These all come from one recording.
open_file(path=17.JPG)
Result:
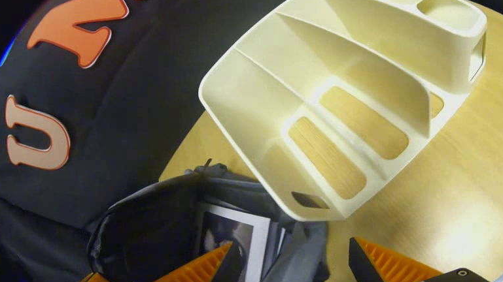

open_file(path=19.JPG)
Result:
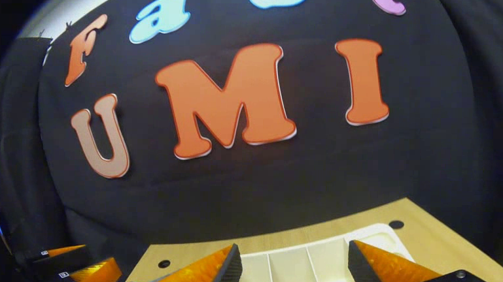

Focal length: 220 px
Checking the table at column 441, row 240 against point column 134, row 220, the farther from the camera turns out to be point column 134, row 220.
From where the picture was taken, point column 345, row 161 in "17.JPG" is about 0.285 m away.
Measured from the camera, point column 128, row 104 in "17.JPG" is 0.515 m away.
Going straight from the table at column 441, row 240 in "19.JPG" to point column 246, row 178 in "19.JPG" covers 0.645 m.
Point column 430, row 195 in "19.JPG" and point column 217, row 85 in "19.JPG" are 0.936 m apart.
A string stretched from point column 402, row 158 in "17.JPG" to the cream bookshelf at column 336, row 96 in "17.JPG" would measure 0.164 m.
